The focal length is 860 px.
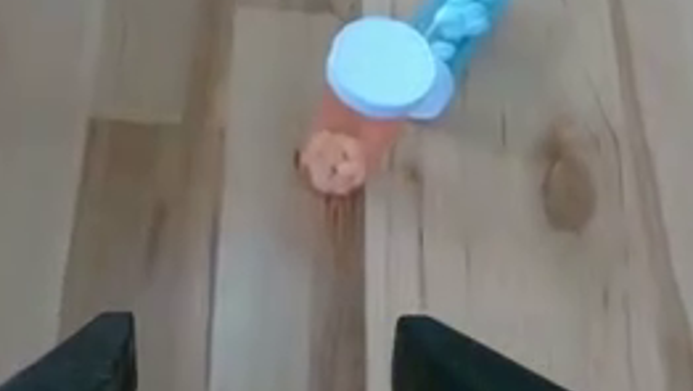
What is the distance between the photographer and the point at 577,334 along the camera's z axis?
0.880ft

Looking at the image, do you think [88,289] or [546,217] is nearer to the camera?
[88,289]

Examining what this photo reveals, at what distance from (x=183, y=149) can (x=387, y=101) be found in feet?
0.26

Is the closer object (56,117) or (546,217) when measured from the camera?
(56,117)

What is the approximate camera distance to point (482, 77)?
0.30 m

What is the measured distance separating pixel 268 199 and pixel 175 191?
28 mm

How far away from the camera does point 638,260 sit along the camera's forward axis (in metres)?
0.28

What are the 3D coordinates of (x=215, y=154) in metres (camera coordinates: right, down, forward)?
(-0.041, -0.013, 0.265)

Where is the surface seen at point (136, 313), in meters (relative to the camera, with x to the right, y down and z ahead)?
(-0.061, 0.034, 0.240)

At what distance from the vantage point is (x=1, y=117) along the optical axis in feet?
0.83

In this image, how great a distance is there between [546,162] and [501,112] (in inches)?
0.86

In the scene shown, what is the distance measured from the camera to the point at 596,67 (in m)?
0.31

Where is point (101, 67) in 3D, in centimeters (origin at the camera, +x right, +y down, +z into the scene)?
(-7.9, -4.2, 26.9)

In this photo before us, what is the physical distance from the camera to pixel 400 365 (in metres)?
0.11

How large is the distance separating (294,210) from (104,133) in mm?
64

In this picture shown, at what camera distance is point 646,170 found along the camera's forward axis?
29.8cm

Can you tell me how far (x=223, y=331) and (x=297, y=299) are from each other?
2.4 centimetres

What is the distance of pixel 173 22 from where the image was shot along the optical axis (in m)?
0.28

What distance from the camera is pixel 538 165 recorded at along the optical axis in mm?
290

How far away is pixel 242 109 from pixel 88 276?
0.241 ft

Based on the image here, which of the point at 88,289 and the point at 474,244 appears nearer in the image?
the point at 88,289
